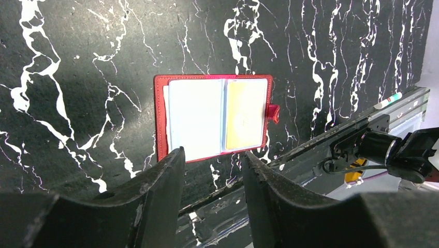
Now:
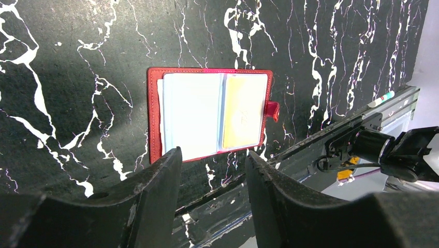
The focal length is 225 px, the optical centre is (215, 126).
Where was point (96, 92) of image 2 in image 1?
[109, 98]
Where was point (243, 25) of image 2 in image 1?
[242, 34]
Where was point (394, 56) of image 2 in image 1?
[399, 58]
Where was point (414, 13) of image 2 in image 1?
[418, 14]
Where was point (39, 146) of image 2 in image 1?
[60, 147]
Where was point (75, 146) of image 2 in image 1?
[90, 147]
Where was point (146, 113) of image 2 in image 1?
[154, 117]
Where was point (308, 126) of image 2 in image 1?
[312, 128]
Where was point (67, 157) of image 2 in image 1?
[84, 156]
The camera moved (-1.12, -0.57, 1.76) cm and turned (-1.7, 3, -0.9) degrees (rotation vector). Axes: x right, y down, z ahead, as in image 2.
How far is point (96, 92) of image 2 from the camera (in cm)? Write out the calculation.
Match in image 1: (109, 98)
Lens distortion: small
Corrected for the turn = (109, 98) rotated by (1.7, -3, 0.9) degrees = (94, 89)
Parallax in y = 89 − 92 = -3 px, too small to triangulate
Depth by eye ≈ 19.4 cm
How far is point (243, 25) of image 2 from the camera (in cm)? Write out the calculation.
Match in image 1: (242, 34)
Lens distortion: small
Corrected for the turn = (242, 34) rotated by (1.7, -3, 0.9) degrees = (232, 27)
Parallax in x = 232 − 243 = -11 px
Pixels from centre = 232 − 215 = 17 px
Depth = (focal length × move right − pixels from centre × move ahead) / parallax = (225 × (-1.12) − 17 × 1.76) / (-11) = (-252 − 29.92) / (-11) = -281.92 / (-11) = 25.6 cm
